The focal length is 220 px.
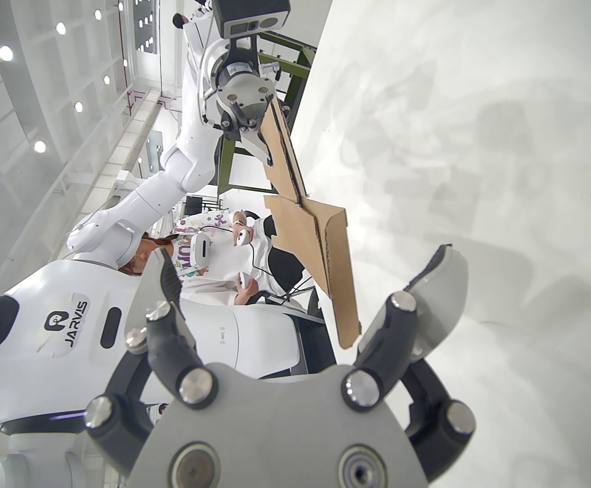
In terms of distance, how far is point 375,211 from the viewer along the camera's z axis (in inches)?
13.26

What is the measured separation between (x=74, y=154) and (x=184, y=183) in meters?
6.54

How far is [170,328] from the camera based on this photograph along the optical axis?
0.07 metres

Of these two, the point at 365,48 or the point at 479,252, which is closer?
the point at 479,252

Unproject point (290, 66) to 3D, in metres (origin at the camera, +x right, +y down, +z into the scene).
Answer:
(0.001, -0.554, 0.724)

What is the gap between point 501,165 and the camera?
0.591 ft

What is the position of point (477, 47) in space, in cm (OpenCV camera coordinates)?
(18.3, -17.9, 19.3)

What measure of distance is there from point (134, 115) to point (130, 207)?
24.955ft

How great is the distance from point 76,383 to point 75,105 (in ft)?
22.93

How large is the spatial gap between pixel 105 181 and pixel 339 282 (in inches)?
276.71

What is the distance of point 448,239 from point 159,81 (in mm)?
8559

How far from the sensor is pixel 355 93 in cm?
38.1

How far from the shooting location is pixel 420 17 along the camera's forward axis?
0.25 meters

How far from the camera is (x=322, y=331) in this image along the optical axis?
696 millimetres

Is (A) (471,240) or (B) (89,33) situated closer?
(A) (471,240)

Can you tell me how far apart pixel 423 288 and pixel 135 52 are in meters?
8.73

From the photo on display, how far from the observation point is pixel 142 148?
5.91 metres

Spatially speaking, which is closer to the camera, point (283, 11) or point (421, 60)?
point (283, 11)

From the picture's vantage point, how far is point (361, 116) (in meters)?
0.37

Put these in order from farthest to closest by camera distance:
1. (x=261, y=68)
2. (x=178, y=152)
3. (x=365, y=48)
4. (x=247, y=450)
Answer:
(x=178, y=152) → (x=365, y=48) → (x=261, y=68) → (x=247, y=450)

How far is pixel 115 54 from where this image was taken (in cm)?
548.9

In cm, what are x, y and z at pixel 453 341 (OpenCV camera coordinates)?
(16.8, 11.3, 21.5)

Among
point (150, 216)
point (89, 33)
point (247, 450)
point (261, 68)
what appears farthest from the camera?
point (89, 33)
